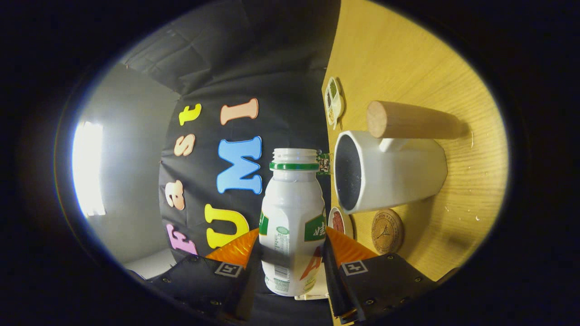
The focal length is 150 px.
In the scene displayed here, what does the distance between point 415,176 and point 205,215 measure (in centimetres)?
103.2

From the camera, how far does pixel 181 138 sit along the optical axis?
0.916 meters

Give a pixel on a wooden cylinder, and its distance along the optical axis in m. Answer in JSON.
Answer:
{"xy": [414, 120], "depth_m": 0.045}

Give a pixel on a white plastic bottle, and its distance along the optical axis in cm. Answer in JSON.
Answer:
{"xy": [292, 213], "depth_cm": 9.5}

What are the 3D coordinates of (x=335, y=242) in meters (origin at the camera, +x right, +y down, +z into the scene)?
(0.033, 0.068, 0.103)

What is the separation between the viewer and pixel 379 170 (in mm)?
70

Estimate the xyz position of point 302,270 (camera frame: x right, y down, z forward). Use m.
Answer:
(0.007, 0.098, 0.095)

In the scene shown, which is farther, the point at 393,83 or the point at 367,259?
the point at 393,83

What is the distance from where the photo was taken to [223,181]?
0.829 metres

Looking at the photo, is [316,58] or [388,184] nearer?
[388,184]

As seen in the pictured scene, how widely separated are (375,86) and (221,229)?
3.313 feet

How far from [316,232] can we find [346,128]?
330 millimetres

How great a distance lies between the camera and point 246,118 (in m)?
0.885

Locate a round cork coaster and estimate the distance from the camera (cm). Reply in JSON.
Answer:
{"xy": [387, 231], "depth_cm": 14.9}

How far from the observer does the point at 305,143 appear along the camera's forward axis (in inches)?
32.54

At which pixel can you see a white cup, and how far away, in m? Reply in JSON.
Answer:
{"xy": [389, 170], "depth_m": 0.069}

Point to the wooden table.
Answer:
[408, 59]

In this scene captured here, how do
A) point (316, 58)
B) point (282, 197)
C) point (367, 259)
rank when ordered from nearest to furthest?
point (367, 259), point (282, 197), point (316, 58)

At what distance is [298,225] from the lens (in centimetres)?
9.4

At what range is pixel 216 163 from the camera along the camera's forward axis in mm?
856

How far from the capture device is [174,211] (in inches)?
32.66

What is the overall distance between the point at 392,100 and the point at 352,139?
0.127 metres
